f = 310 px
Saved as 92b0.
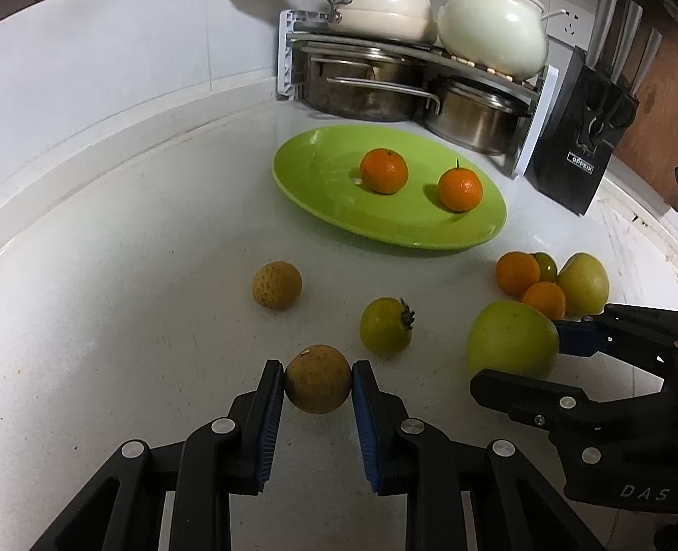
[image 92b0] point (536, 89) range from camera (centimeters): 29.4
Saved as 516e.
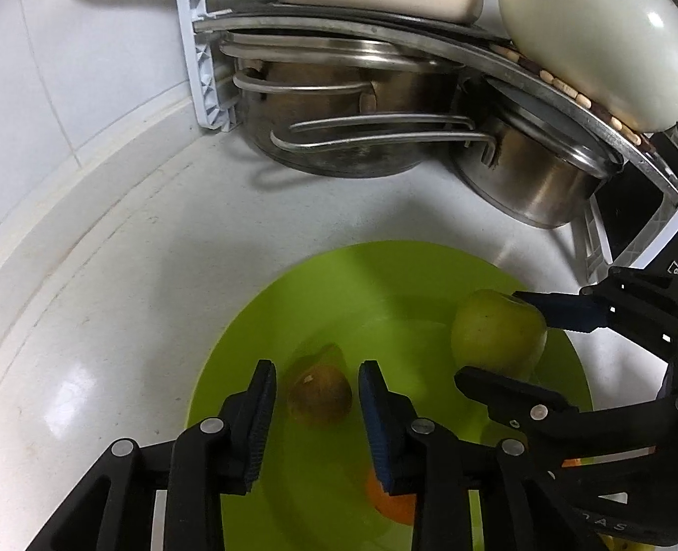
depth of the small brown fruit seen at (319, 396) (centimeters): 10.8
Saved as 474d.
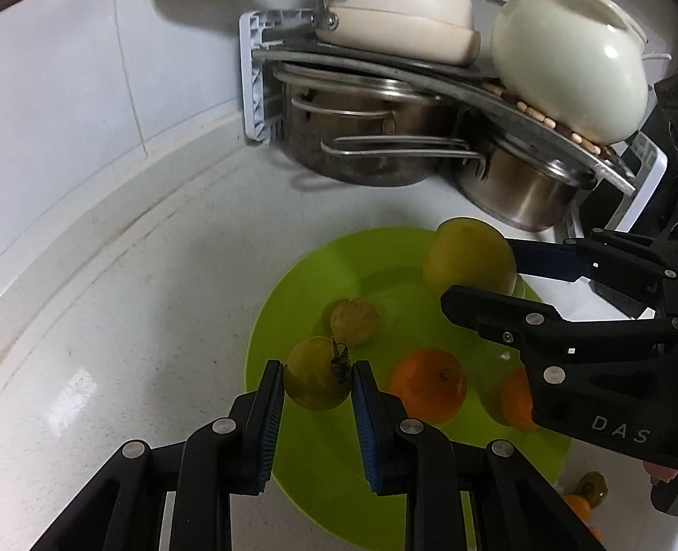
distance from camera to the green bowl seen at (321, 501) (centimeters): 11.4
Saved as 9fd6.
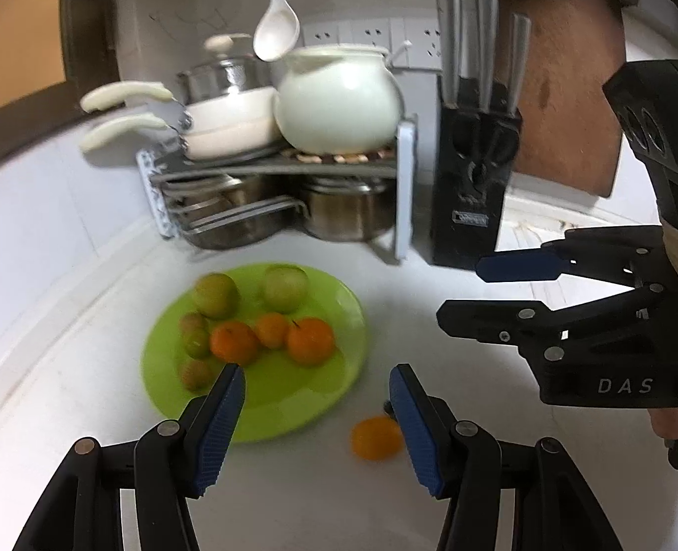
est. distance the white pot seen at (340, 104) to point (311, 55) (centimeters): 6.2
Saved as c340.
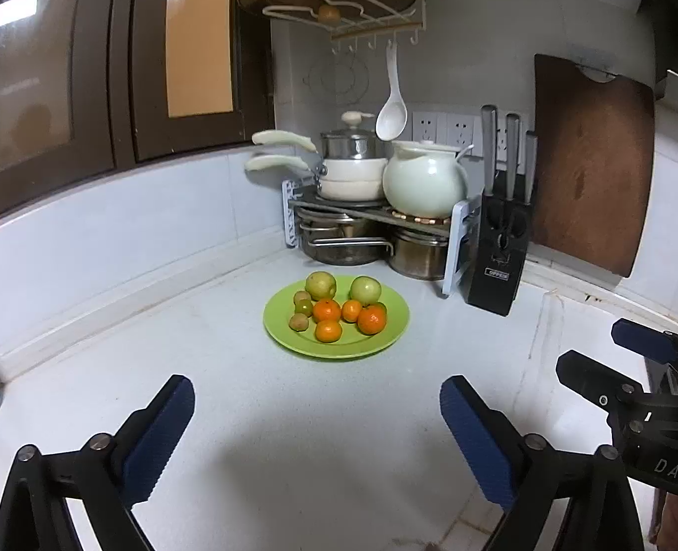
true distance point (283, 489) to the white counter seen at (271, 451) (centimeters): 4.6
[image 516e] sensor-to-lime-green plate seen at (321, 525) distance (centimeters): 10.2
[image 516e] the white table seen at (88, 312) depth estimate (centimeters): 15.4
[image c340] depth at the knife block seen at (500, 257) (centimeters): 45.5
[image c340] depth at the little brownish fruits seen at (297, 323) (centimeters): 42.9
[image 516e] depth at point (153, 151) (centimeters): 22.5
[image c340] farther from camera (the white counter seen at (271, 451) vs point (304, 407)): point (304, 407)
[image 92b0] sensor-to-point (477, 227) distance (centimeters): 22.7
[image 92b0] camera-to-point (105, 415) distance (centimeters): 11.1
